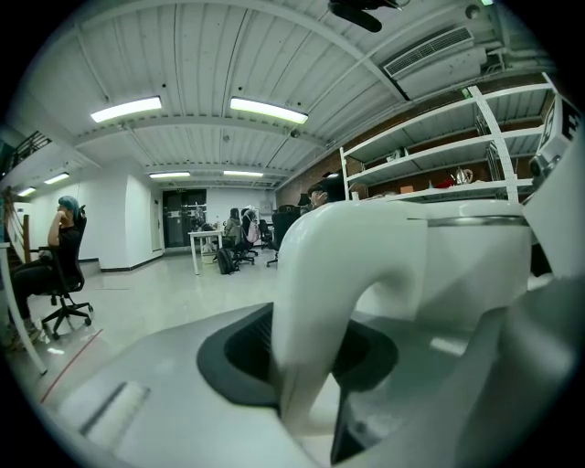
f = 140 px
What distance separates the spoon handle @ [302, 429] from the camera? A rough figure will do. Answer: Not found
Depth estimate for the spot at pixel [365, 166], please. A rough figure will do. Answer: 220 cm
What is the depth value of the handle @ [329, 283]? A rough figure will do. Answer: 7 cm
